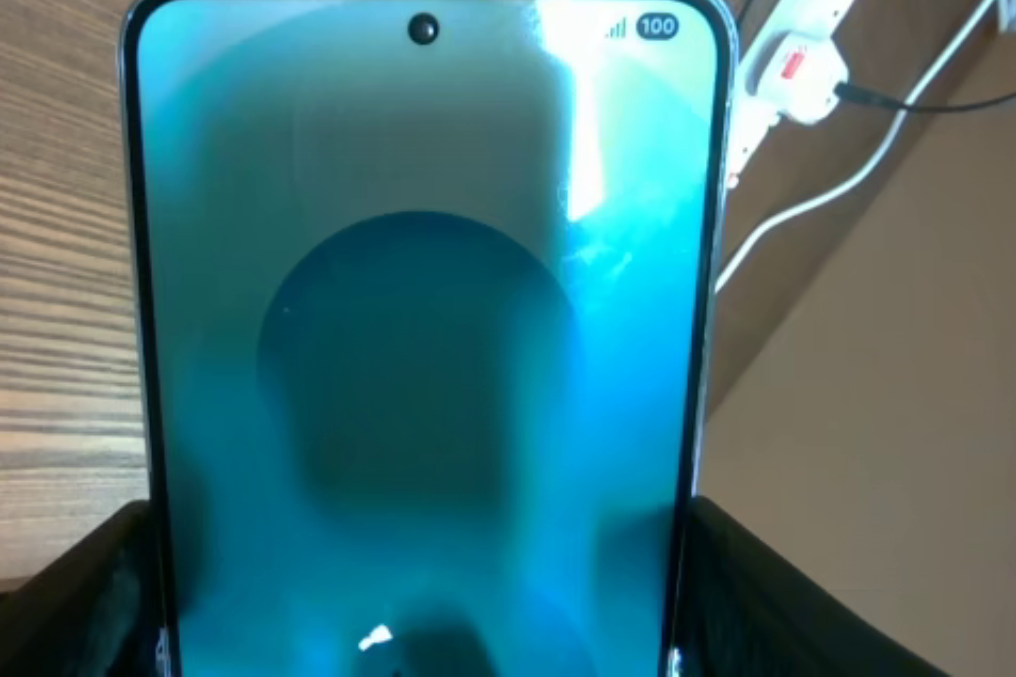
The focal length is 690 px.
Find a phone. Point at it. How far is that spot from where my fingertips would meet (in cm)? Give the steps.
Where the fingertips would meet: at (412, 539), depth: about 9.5 cm
Phone: at (425, 146), depth: about 7.9 cm
Ahead = object depth - fingertip depth = 7.9 - 9.5 = -1.6 cm
Right of the fingertips: about 0.2 cm
Down from the fingertips: about -5.1 cm
Distance = sqrt(ahead^2 + right^2 + down^2) = sqrt((-1.6)^2 + 0.2^2 + (-5.1)^2) = 5.3 cm
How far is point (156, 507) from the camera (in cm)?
8.9
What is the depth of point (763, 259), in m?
0.697
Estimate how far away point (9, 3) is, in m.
0.224
